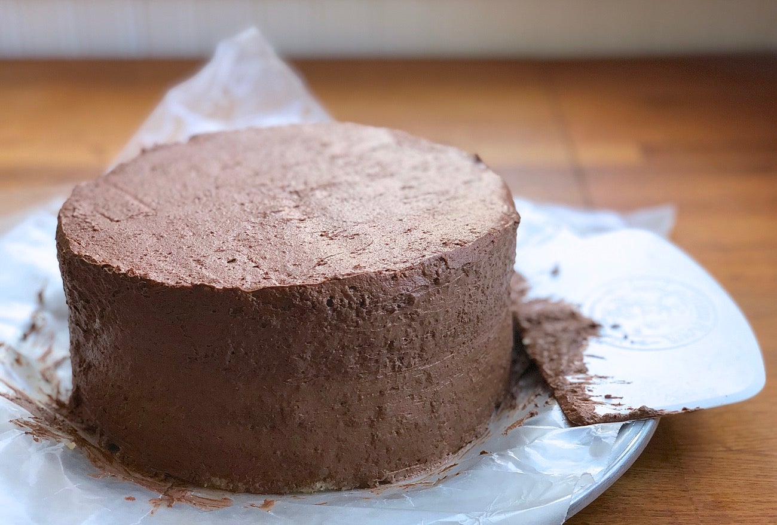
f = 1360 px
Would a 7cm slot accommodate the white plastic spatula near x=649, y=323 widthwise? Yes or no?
No.
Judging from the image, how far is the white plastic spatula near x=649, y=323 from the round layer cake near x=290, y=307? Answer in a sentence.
It's about 18.8cm.
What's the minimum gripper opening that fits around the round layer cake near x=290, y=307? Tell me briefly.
Maybe 17.9cm.
